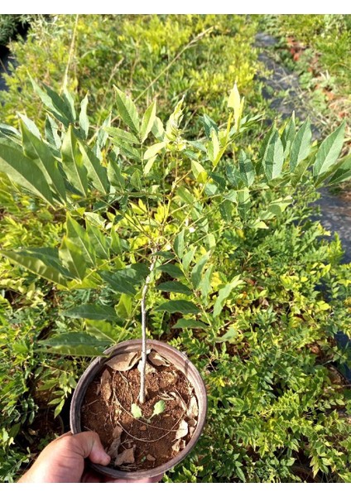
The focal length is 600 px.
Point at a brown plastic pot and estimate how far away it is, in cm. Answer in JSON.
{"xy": [179, 364], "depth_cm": 71.4}
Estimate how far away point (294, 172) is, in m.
0.569
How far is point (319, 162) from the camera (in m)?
0.555
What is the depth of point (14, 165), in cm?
46.1
